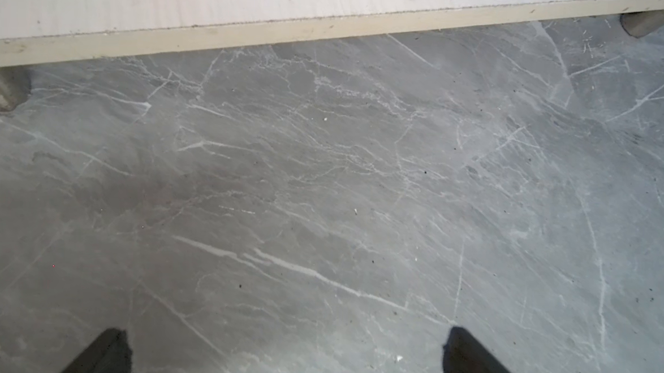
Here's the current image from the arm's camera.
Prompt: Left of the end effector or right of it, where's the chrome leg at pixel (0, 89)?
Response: left

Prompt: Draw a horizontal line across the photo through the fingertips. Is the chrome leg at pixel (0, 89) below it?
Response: no

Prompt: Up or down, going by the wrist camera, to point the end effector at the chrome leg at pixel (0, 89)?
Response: up

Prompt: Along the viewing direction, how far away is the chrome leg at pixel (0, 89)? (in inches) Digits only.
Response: 6.8

